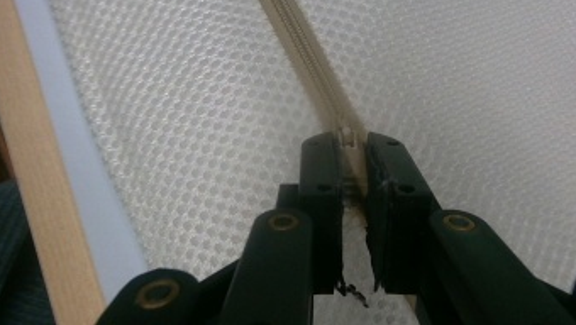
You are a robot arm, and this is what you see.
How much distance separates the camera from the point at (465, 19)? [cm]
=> 14.8 centimeters
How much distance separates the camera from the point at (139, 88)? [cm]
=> 12.1 centimeters
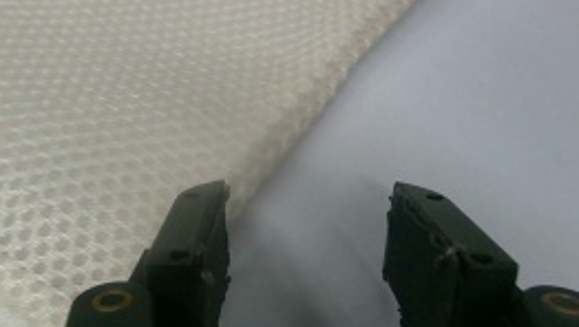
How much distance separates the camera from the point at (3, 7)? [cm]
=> 14.3 centimeters
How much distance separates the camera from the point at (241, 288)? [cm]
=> 11.4 centimeters
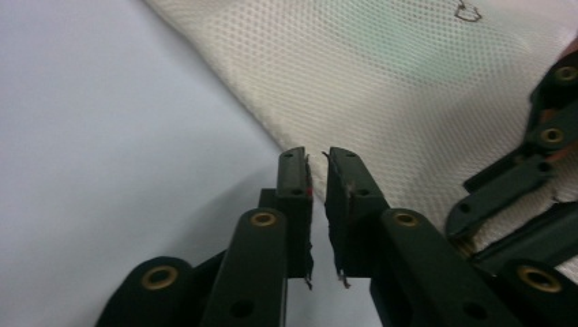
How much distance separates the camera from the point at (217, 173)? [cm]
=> 13.3 centimeters
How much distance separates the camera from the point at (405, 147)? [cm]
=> 16.1 centimeters
